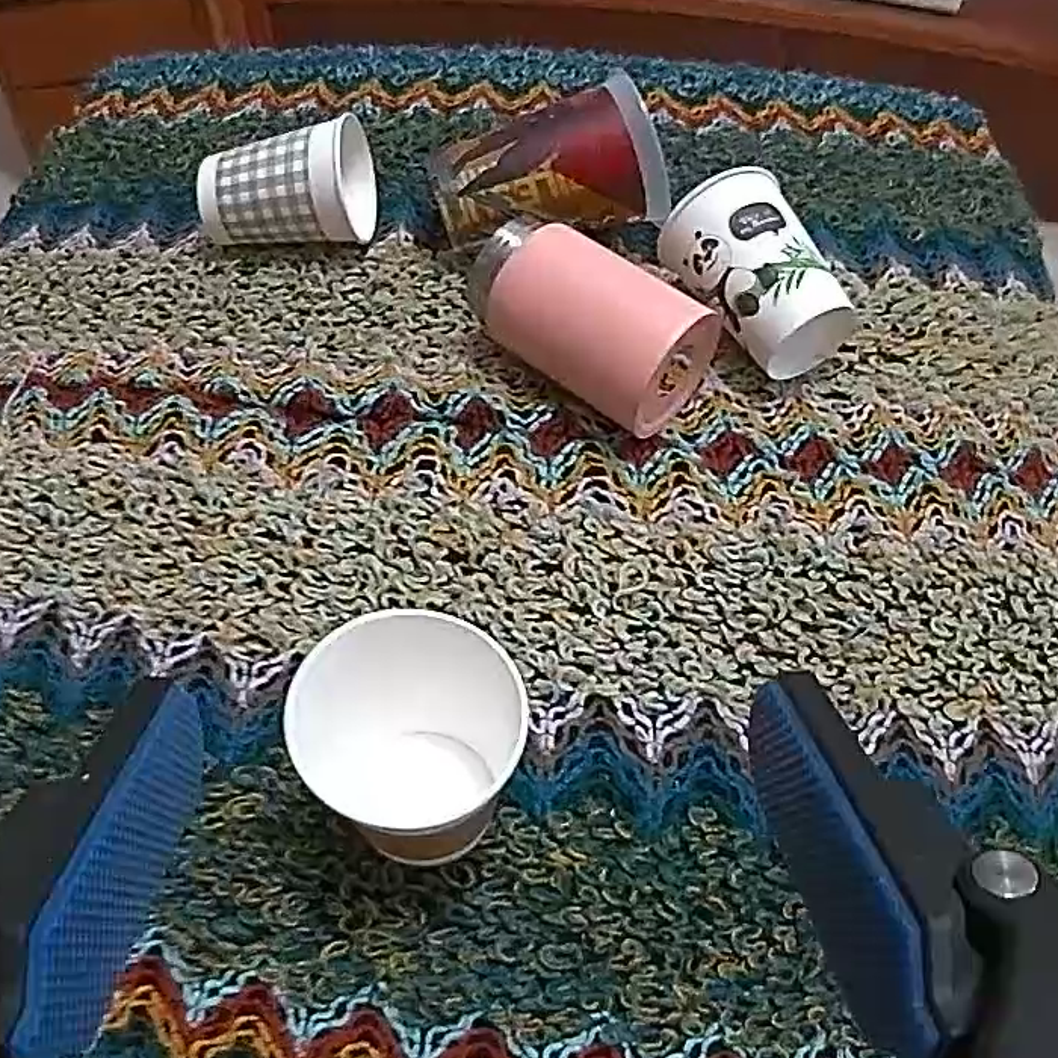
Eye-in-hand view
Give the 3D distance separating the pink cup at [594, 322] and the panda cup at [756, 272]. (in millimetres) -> About 82 millimetres, straight-line.
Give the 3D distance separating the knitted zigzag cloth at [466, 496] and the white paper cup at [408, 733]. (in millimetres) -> About 153 millimetres, straight-line.
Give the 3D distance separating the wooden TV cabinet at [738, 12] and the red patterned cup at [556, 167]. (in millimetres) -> About 1009 millimetres, straight-line.
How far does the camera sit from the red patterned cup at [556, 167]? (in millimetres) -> It's 447 millimetres away.
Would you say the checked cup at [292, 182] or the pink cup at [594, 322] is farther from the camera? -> The checked cup is deeper.
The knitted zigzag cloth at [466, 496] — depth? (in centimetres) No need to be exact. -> It's 41 centimetres away.
